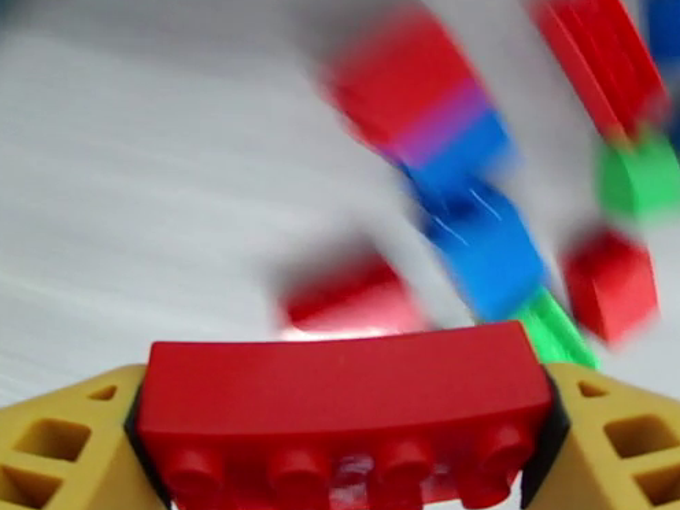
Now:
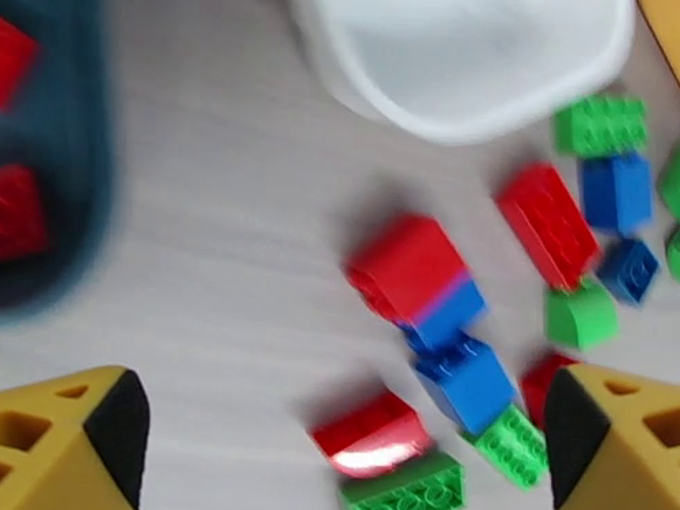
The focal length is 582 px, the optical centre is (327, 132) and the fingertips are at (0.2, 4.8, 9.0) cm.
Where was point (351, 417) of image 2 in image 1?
[328, 288]
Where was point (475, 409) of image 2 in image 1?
[491, 289]
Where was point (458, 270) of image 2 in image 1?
[474, 96]
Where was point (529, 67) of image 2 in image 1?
out of view
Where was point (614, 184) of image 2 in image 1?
out of view
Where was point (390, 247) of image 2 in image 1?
[381, 57]
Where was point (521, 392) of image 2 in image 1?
[558, 272]
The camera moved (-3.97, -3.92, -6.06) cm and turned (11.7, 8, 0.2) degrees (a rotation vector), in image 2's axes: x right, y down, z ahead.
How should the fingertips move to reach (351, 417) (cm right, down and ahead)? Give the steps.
Match in image 1: (328, 288)
Lens distortion: small
With the camera's turn undone = (328, 288) rotated by (-11.7, -8, -0.2) degrees = (243, 427)
Disparity in x = 243 - 351 = -108 px
Pixels from centre = 243 - 327 = -84 px
Depth = (focal length × move right - pixels from centre × move ahead) / disparity = (582 × (-3.97) - (-84) × (-6.06)) / (-108) = (-2310.54 - 509.04) / (-108) = -2819.58 / (-108) = 26.1 cm
Right of the camera ≈ 1.2 cm
Down from the camera ≈ 14.1 cm
Offset = (right, down, depth) - fingertips = (1.2, 14.1, 26.1) - (0.2, 4.8, 9.0) = (1.0, 9.3, 17.1) cm
Between the fingers? no
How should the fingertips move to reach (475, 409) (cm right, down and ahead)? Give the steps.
Match in image 1: (491, 289)
Lens distortion: too large to triangulate
Estimated depth ≈ 25.3 cm
Right of the camera ≈ 7.3 cm
Down from the camera ≈ 13.6 cm
Offset = (right, down, depth) - fingertips = (7.3, 13.6, 25.3) - (0.2, 4.8, 9.0) = (7.1, 8.8, 16.3) cm
Between the fingers? no
